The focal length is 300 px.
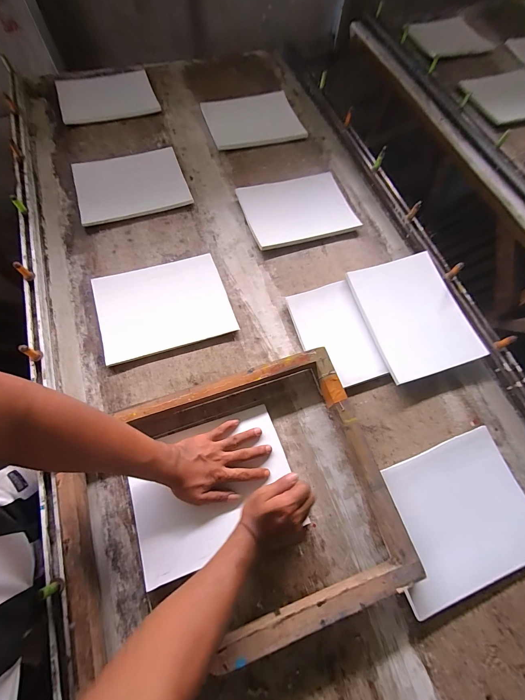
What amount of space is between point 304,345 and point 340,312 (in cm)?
11.0

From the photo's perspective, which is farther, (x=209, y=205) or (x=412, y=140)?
(x=412, y=140)

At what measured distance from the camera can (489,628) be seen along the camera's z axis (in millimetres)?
467

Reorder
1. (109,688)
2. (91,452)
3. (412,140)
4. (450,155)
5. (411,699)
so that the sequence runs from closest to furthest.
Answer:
(109,688) → (91,452) → (411,699) → (412,140) → (450,155)

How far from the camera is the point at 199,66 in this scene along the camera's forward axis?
0.943 meters

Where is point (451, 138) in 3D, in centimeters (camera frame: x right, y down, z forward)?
(55.4, -62.0, 88.5)

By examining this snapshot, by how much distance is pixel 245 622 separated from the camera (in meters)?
0.450

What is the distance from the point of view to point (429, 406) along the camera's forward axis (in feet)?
1.969

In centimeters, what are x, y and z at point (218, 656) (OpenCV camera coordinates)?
(-5.8, 41.1, 40.5)

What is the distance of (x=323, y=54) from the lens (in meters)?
1.280

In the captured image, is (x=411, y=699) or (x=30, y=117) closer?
(x=411, y=699)

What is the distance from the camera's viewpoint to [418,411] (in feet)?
1.962

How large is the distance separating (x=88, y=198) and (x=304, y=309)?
57.5cm

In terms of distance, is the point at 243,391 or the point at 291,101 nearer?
the point at 243,391

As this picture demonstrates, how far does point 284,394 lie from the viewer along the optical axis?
60.2 cm

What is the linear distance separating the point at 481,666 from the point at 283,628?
0.309 meters

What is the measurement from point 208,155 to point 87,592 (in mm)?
959

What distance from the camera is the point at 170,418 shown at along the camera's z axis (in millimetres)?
569

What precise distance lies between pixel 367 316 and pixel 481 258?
844 mm

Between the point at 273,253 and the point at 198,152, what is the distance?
377 mm

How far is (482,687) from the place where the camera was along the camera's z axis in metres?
0.439

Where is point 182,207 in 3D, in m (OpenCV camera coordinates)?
(-0.195, -0.352, 0.746)

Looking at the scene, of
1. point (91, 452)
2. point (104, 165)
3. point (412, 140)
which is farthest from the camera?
point (412, 140)
